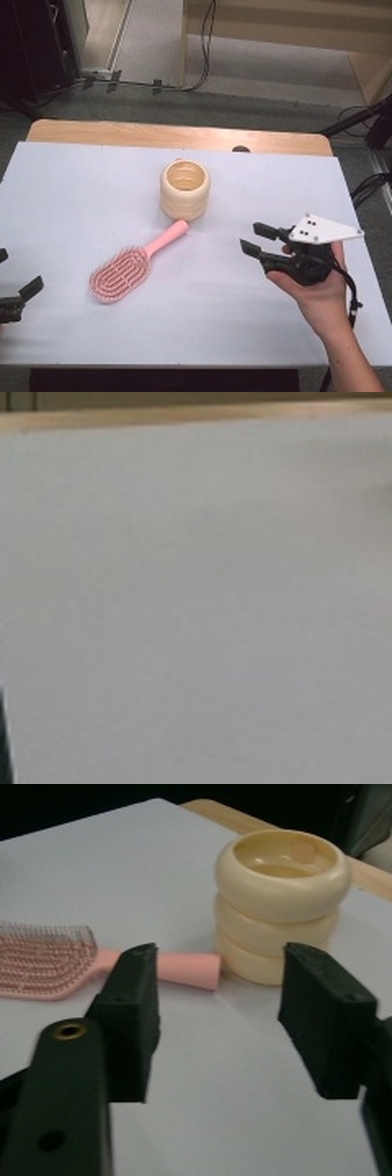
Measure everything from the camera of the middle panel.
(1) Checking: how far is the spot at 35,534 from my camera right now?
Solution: About 32.0 cm from the camera.
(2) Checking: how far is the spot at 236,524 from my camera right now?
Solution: About 34.8 cm from the camera.
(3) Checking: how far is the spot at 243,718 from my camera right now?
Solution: About 21.8 cm from the camera.
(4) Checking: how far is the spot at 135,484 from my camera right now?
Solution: About 38.2 cm from the camera.
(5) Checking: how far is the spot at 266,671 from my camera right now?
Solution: About 24.1 cm from the camera.
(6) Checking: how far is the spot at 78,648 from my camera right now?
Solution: About 24.5 cm from the camera.
